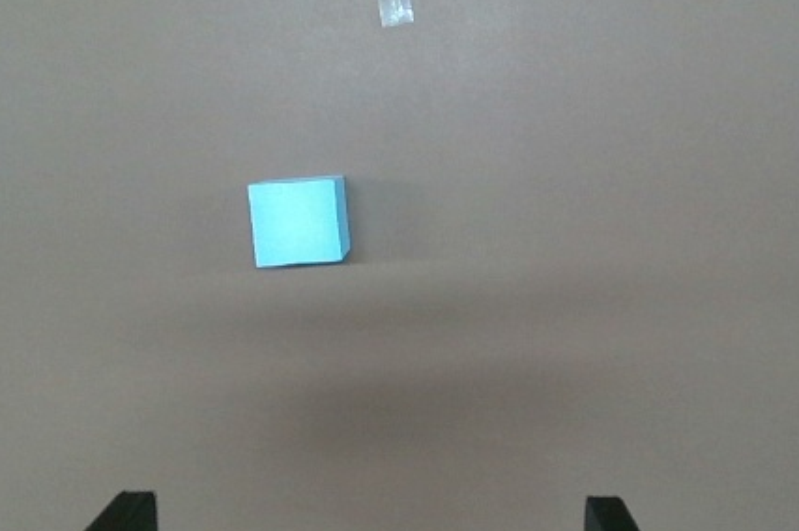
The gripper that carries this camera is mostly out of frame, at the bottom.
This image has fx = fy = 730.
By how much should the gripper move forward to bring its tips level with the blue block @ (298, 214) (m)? About 0.385 metres, forward only.
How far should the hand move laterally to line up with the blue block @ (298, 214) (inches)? Should be 3.2 inches to the left.
